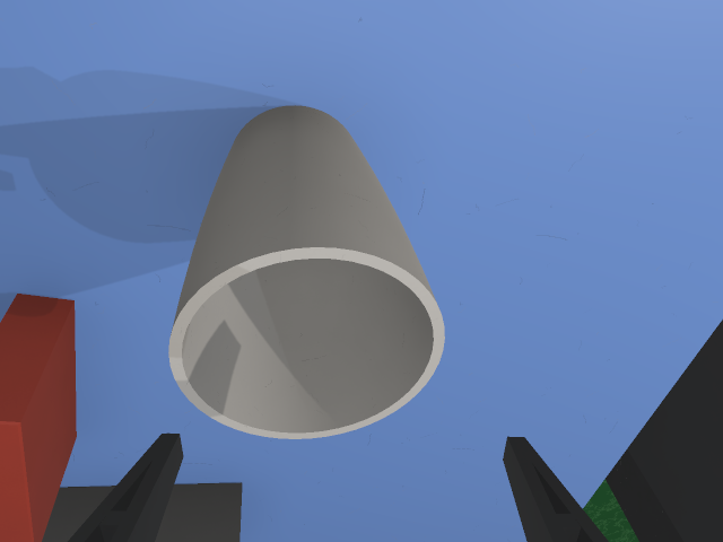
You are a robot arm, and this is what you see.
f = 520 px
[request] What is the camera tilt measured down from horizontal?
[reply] 51 degrees.
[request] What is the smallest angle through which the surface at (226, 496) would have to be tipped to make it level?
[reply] 90 degrees.
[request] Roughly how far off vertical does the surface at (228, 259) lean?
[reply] 1 degree.
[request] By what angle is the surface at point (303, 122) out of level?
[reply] 84 degrees.
